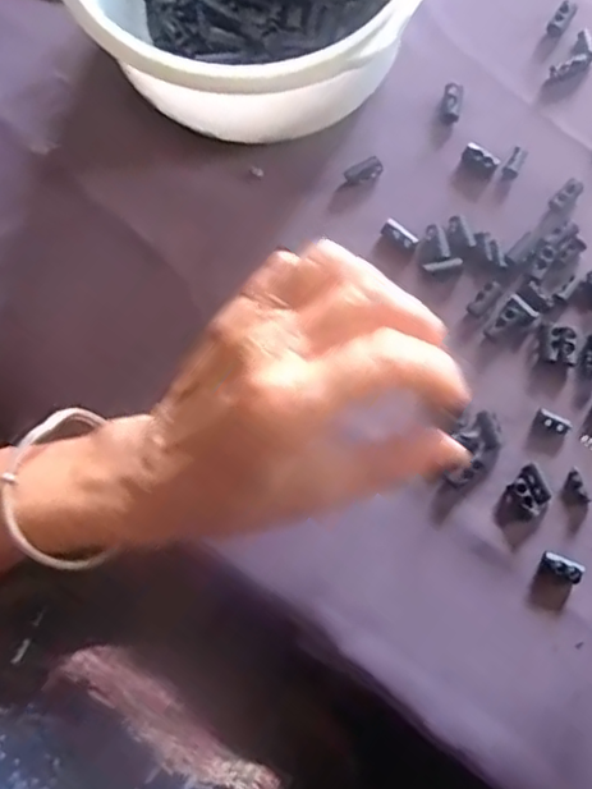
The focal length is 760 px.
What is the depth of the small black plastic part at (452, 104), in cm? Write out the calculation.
Opposite edges: (455, 82), (446, 126)
Physical size ≈ 2.3 cm
Apparent size = √((455 - 446)² + (126 - 82)²) = 45 px
Depth = focal length · physical size / apparent size = 760 · 2.3 / 45 = 38.8 cm
